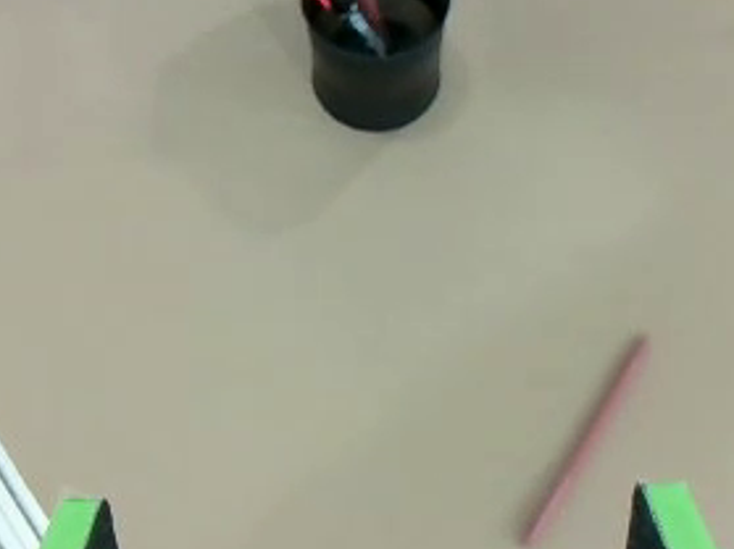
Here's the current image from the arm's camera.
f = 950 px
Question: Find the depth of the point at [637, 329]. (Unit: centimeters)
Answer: 56 centimeters.

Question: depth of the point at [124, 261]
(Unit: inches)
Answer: It's roughly 22 inches from the lens.

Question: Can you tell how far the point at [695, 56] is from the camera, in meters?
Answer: It's roughly 0.60 meters from the lens.

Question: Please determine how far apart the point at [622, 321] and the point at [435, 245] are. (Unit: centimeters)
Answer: My estimate is 12 centimeters.

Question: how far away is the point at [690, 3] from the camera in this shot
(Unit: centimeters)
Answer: Looks like 61 centimeters.

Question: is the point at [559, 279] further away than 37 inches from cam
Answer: No

